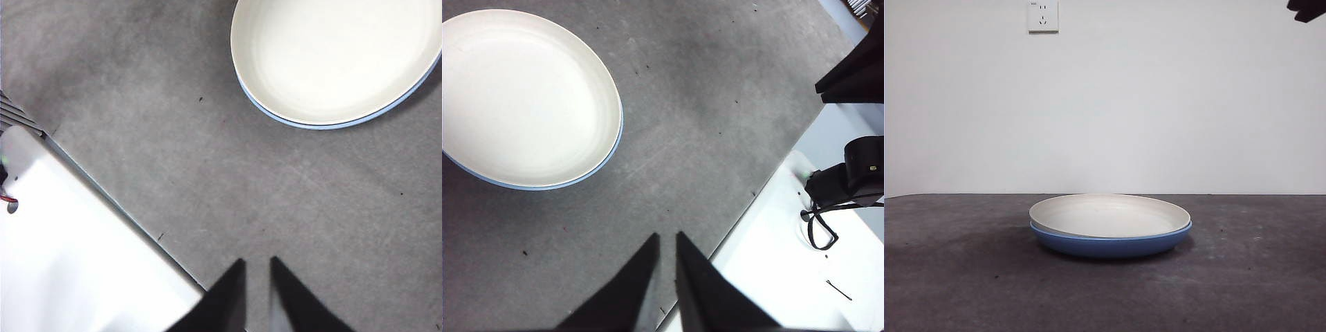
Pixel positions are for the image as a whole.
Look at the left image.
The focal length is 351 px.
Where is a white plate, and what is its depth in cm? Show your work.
Pixel: (344, 52)
Opposite edges: (234, 64), (436, 64)
Span in the image = 436 - 234 = 202 px
True span: about 18.5 cm
Distance from the camera = focal length * true span / span in the image = 351 * 18.5 / 202 = 32.1 cm
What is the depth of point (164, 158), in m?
0.394
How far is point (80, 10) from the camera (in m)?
0.496
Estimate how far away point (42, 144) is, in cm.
46.1
